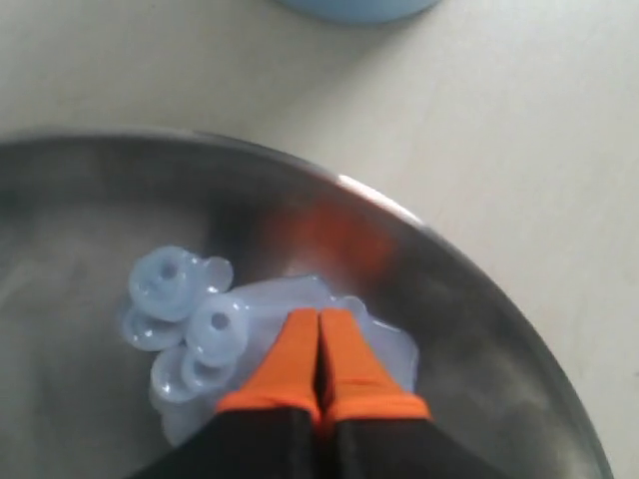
The z-distance from the camera to the soap at column 185, row 300 is twelve centimetres.
The distance between the lens and the point at column 521, row 93 is sixteen centimetres.
In the real scene, the point at column 345, row 463 and the point at column 400, row 437 are separated by one centimetre, point to point.
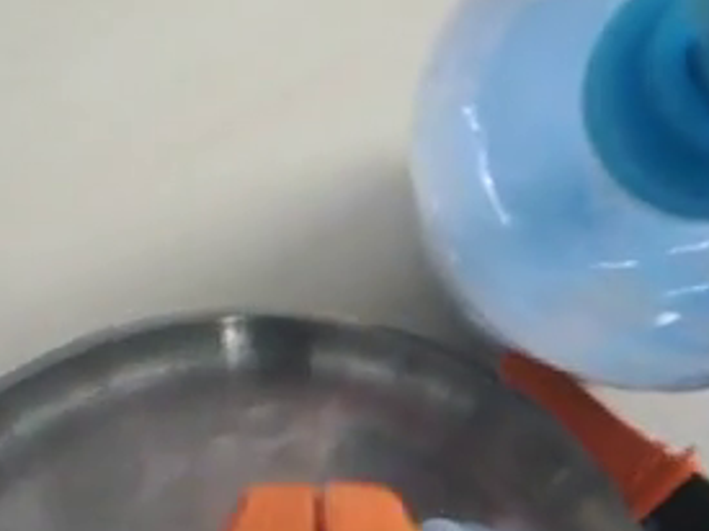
The z-distance from the camera to the point at column 122, row 106 is forty-one centimetres.
The distance between the lens and the point at column 204, row 328 is thirty-seven centimetres.
In the real scene, the point at column 382, row 101 and the point at column 478, row 225 are separated by twenty-one centimetres, point to point.
